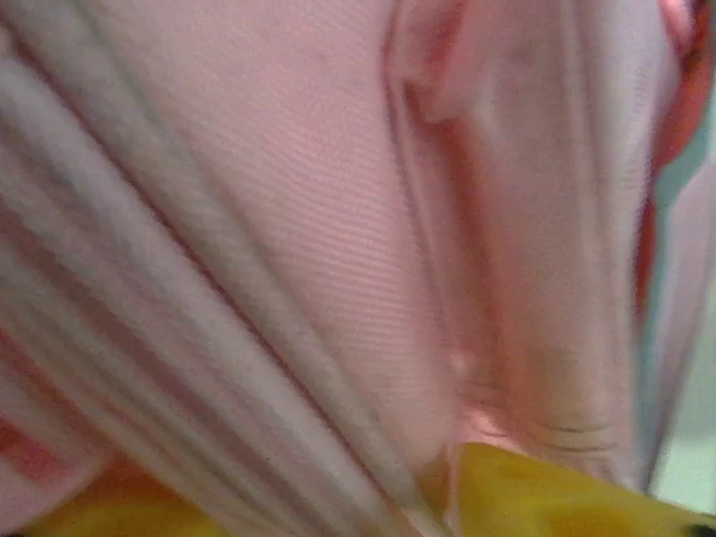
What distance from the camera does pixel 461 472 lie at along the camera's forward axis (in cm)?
8.7

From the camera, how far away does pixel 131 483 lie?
0.241 ft

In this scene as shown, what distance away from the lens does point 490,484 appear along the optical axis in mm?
76

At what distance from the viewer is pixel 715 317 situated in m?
0.561

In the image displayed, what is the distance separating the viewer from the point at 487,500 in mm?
74

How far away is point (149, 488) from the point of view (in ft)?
0.240

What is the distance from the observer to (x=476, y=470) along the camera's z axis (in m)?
0.081

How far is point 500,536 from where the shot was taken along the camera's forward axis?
67 millimetres

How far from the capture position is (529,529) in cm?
6.5
